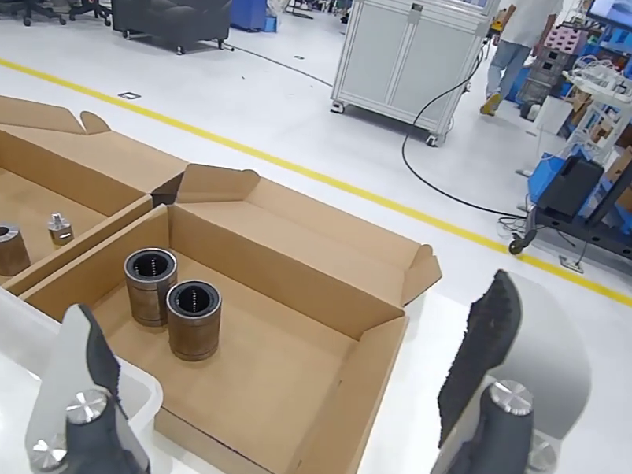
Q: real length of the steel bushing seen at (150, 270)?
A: I'd say 8.5 centimetres.
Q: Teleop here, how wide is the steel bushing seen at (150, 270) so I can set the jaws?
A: I'd say 4.2 centimetres.
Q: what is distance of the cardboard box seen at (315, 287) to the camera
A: Close to 45.7 centimetres.
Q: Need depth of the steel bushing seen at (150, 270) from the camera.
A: 40.9 centimetres from the camera.
